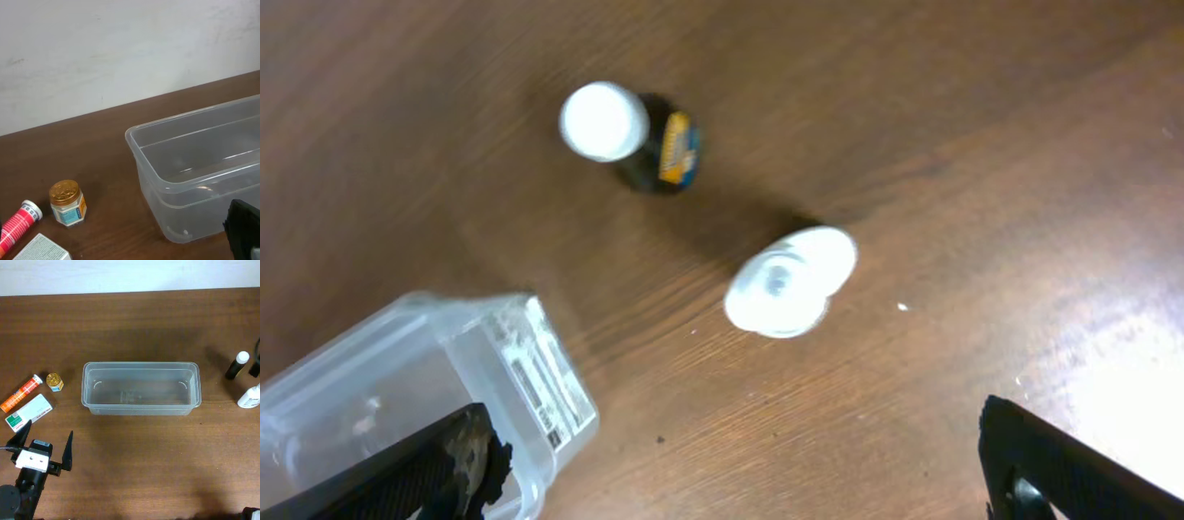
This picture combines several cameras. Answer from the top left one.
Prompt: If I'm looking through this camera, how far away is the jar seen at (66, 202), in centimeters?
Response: Around 28.7 centimeters

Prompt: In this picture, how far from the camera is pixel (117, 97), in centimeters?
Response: Around 64.9 centimeters

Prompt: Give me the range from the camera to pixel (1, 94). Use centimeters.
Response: Around 54.4 centimeters

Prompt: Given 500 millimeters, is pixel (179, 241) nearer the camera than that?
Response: Yep

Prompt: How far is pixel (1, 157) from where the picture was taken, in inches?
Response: Around 19.3 inches

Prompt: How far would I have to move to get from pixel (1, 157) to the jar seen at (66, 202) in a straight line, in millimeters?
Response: Around 286 millimeters

